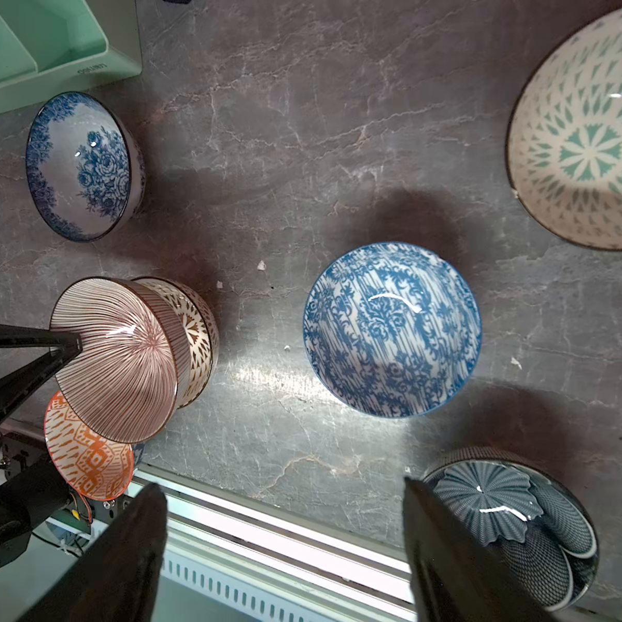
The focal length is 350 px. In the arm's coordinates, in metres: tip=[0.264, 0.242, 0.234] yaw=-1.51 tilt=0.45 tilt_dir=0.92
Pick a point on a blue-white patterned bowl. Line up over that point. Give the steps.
Blue-white patterned bowl: pixel (390, 320)
Going straight down, the gripper lands at: (369, 326)
Gap right in the image ≈ 0.017 m
Gap up in the image ≈ 0.006 m
Image right, in the arm's axes = (cos(yaw), sin(yaw)) = (cos(-1.51), sin(-1.51)) = (0.061, -0.998)
Image up, in the arm's axes = (-sin(yaw), cos(yaw)) = (0.998, 0.061)
Move = gap right * image right + gap up * image up = 0.017 * (0.061, -0.998) + 0.006 * (0.998, 0.061) = (0.007, -0.017) m
New position = tip + move = (0.264, 0.242) + (0.007, -0.017) = (0.271, 0.225) m
Distance to move = sqrt(0.007^2 + (-0.017)^2) = 0.018 m
Already lined up (within 0.02 m)? 0.018 < 0.02, so yes
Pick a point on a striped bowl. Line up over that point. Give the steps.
Striped bowl: pixel (124, 383)
Going straight down, the gripper lands at: (369, 326)
Gap right in the image ≈ -0.186 m
Gap up in the image ≈ -0.045 m
Image right, in the arm's axes = (cos(yaw), sin(yaw)) = (cos(-1.51), sin(-1.51)) = (0.061, -0.998)
Image up, in the arm's axes = (-sin(yaw), cos(yaw)) = (0.998, 0.061)
Move = gap right * image right + gap up * image up = -0.186 * (0.061, -0.998) + (-0.045) * (0.998, 0.061) = (-0.056, 0.183) m
New position = tip + move = (0.264, 0.242) + (-0.056, 0.183) = (0.208, 0.425) m
Distance to move = sqrt((-0.056)^2 + 0.183^2) = 0.191 m
Already lined up (within 0.02 m)? 0.191 >= 0.02, so no
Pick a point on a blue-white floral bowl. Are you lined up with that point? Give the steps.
Blue-white floral bowl: pixel (86, 178)
Going straight down, the gripper lands at: (369, 326)
Gap right in the image ≈ -0.281 m
Gap up in the image ≈ 0.121 m
Image right, in the arm's axes = (cos(yaw), sin(yaw)) = (cos(-1.51), sin(-1.51)) = (0.061, -0.998)
Image up, in the arm's axes = (-sin(yaw), cos(yaw)) = (0.998, 0.061)
Move = gap right * image right + gap up * image up = -0.281 * (0.061, -0.998) + 0.121 * (0.998, 0.061) = (0.104, 0.288) m
New position = tip + move = (0.264, 0.242) + (0.104, 0.288) = (0.368, 0.530) m
Distance to move = sqrt(0.104^2 + 0.288^2) = 0.306 m
Lined up (within 0.02 m)? 0.306 >= 0.02, so no
